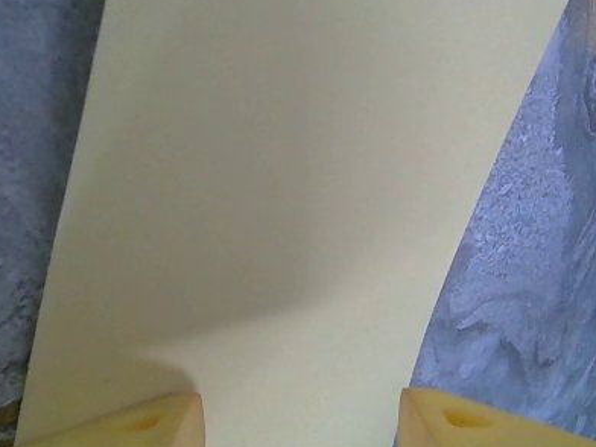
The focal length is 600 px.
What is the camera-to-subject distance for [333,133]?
9.2 centimetres

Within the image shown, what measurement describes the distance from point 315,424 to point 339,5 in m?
0.083

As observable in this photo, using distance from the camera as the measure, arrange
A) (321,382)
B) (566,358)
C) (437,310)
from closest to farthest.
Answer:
(321,382) < (437,310) < (566,358)

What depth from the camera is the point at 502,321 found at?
189 millimetres

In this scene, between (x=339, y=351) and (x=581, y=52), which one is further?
(x=581, y=52)

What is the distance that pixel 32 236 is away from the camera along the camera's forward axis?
64 mm

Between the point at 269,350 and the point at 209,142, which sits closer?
the point at 209,142

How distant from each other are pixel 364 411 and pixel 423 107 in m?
0.072

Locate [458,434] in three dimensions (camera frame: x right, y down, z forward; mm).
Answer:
(20, 26, 75)

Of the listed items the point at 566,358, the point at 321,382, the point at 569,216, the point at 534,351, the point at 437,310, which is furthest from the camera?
the point at 566,358

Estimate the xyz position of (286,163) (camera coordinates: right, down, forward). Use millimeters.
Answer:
(-2, -9, 87)

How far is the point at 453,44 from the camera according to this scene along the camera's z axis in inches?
4.18

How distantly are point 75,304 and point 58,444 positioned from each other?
1.8cm

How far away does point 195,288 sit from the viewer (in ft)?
0.274

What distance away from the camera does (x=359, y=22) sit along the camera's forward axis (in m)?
0.086

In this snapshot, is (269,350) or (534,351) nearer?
(269,350)

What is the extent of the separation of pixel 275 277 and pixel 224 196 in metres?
0.020

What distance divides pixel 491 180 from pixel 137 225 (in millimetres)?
97

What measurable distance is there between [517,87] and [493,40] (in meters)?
0.020

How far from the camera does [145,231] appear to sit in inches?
2.89

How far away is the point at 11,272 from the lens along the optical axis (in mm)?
63

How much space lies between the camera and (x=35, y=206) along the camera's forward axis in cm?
6.3

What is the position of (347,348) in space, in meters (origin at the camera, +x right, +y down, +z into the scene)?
(0.010, 0.025, 0.121)
